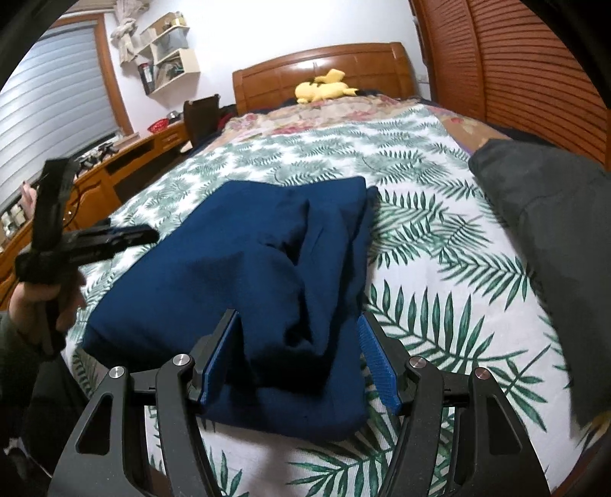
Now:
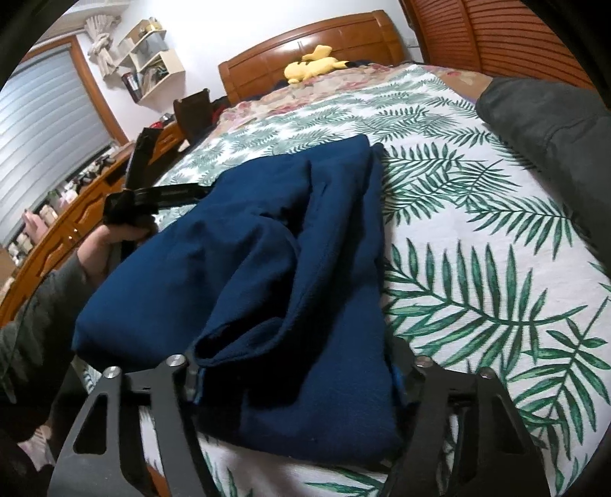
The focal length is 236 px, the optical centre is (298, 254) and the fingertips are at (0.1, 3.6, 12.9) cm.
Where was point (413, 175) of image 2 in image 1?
[399, 222]
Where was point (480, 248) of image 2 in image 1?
[443, 296]
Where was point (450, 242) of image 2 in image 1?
[419, 287]
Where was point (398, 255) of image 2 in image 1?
[375, 293]
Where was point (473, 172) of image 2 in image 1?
[453, 226]
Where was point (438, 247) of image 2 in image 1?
[409, 290]
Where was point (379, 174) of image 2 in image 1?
[369, 219]
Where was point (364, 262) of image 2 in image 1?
[350, 298]
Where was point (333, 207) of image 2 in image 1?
[327, 251]
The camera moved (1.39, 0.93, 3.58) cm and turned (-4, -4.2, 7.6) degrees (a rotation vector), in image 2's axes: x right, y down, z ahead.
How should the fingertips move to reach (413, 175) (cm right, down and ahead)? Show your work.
Same point in image 1: (399, 222)
Lens distortion: too large to triangulate
Depth ≈ 22.0 cm
Right of the camera ≈ 12.3 cm
Down from the camera ≈ -8.4 cm
From the fingertips = (right, down, depth) - fingertips = (12.3, -8.4, 22.0) - (0.1, 3.6, 12.9) = (12.2, -12.0, 9.1) cm
Between the fingers? no
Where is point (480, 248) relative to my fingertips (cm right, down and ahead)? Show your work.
Same point in image 1: (443, 296)
Lens distortion: too large to triangulate
Depth ≈ 12.0 cm
Right of the camera ≈ 11.9 cm
Down from the camera ≈ -0.4 cm
From the fingertips = (right, down, depth) - fingertips = (11.9, -0.4, 12.0) - (0.1, 3.6, 12.9) = (11.8, -4.0, -0.9) cm
Between the fingers? no
